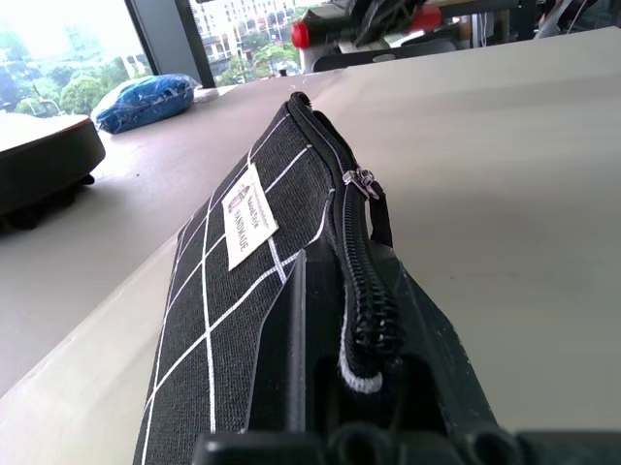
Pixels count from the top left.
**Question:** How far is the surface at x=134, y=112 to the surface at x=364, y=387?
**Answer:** I'd say 650 mm.

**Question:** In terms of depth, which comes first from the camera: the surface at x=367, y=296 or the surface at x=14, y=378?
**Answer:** The closer one is the surface at x=367, y=296.

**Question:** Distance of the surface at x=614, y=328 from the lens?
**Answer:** It's 144 mm away.

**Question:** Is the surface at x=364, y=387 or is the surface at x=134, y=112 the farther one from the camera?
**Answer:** The surface at x=134, y=112, it's more distant.

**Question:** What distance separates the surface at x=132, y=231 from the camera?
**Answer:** Estimated at 300 mm.

